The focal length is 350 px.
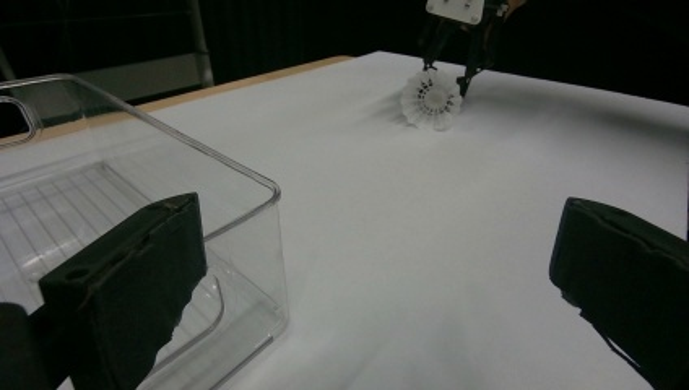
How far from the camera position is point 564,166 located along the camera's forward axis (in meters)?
0.32

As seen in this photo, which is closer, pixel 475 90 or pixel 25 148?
pixel 25 148

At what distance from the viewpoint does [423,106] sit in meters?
0.39

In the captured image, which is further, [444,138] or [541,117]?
[541,117]

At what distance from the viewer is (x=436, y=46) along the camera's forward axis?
408 millimetres

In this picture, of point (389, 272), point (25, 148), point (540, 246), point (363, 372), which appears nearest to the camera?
point (363, 372)

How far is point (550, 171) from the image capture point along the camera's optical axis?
1.034 feet

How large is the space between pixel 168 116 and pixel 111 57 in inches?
49.94

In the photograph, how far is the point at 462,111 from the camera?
0.43m

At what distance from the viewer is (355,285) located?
0.20m

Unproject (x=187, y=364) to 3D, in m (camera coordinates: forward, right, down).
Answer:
(0.127, -0.057, 0.061)

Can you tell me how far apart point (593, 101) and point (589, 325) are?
420mm

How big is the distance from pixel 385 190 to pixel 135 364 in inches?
9.17

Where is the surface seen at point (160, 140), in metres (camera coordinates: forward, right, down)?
(0.192, -0.101, -0.030)

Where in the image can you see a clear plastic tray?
(268, 244)

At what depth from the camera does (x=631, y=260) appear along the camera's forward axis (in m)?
0.07

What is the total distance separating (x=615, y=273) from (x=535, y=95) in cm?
50.3

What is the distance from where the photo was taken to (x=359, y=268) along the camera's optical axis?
210 millimetres
